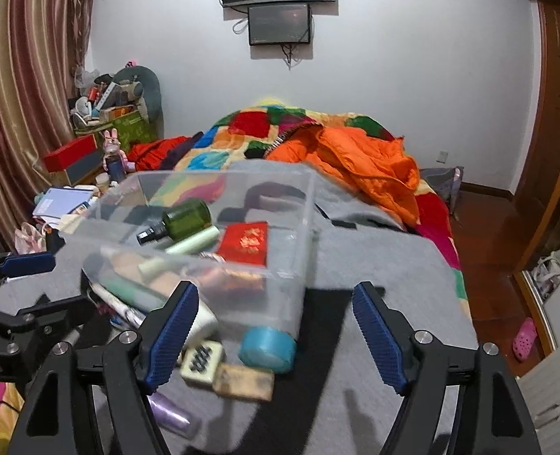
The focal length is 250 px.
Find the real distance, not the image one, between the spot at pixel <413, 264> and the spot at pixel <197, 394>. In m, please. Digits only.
0.251
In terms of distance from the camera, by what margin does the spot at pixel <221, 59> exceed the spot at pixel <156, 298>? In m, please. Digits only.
1.271
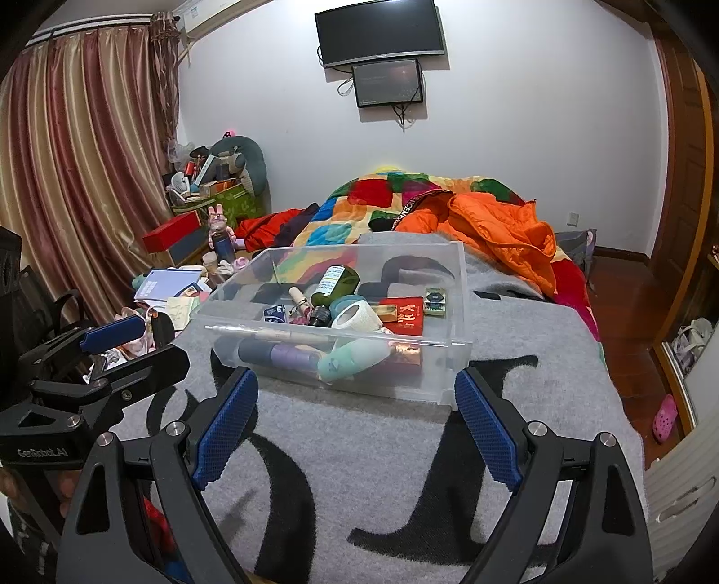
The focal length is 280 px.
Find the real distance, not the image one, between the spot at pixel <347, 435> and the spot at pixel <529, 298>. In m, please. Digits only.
0.361
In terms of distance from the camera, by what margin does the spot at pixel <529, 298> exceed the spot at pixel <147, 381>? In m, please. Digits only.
0.293
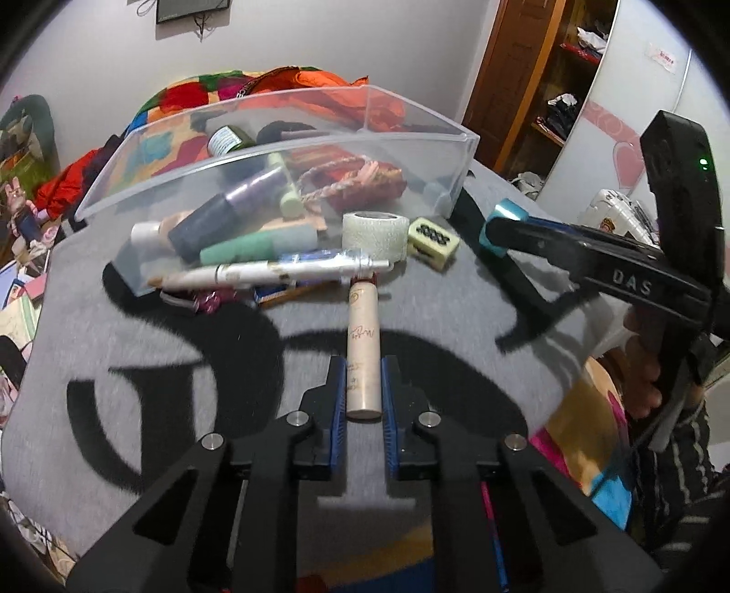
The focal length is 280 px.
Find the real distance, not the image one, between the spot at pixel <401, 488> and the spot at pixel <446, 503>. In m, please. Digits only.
0.060
